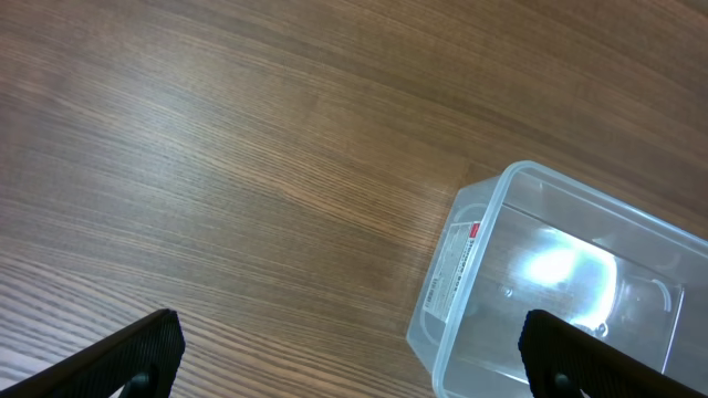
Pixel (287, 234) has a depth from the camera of 13 inches.
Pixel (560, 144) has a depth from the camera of 15 inches.
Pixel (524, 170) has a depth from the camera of 10 inches.
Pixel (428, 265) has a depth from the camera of 14 inches.
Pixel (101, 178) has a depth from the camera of 12 inches.
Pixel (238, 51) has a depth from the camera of 13 inches.
